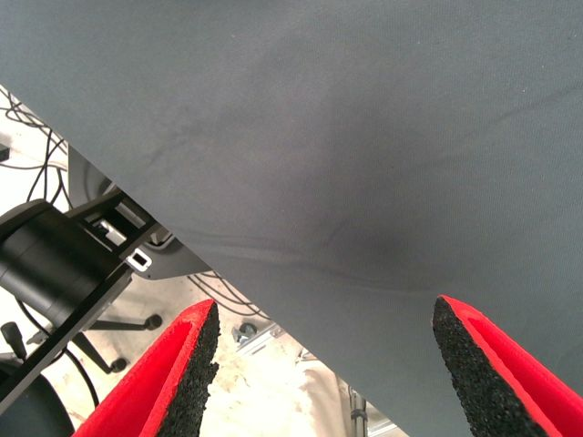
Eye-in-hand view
From where the camera stands, is the surface at x=479, y=236 or the surface at x=344, y=352 closer?
the surface at x=479, y=236
closest to cam between the surface at x=387, y=220 and the surface at x=228, y=22?
the surface at x=228, y=22
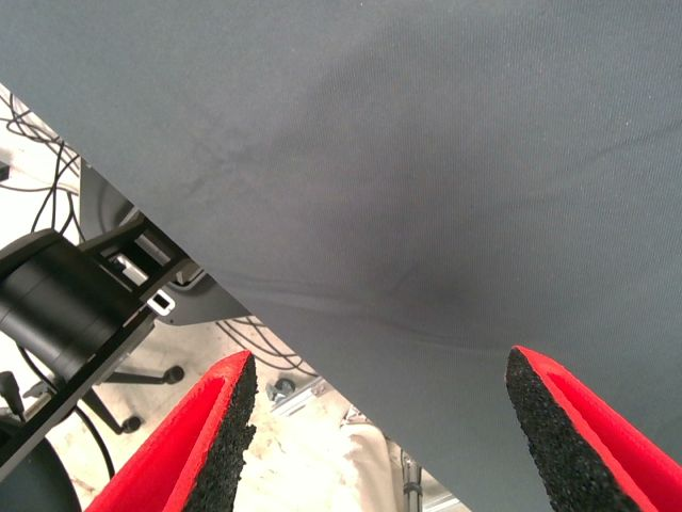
From where the camera stands, is the surface at x=449, y=234 or the surface at x=242, y=298 closer?
the surface at x=449, y=234
closest to cam between the surface at x=647, y=83 and the surface at x=207, y=260?
the surface at x=647, y=83
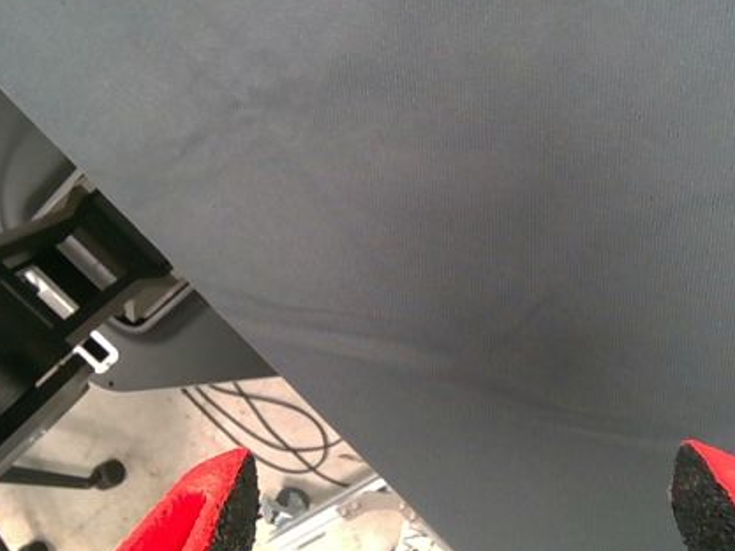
From where the camera stands, is the surface at x=305, y=50 or the surface at x=34, y=426 closer?
the surface at x=305, y=50
closest to cam between the surface at x=543, y=198 and the surface at x=143, y=319?
the surface at x=543, y=198
